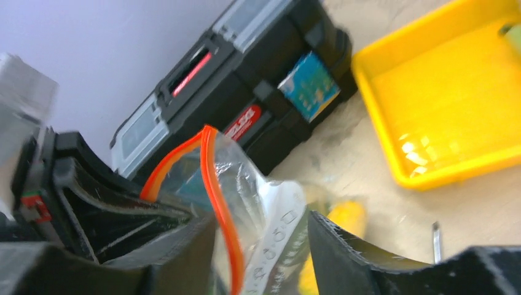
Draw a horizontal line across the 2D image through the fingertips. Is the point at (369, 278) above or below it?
In the 2D image, the point at (369, 278) is below the fingertips.
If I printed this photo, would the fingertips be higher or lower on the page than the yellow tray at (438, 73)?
The fingertips are lower in the photo.
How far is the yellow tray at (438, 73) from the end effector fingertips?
Estimated at 0.397 m.
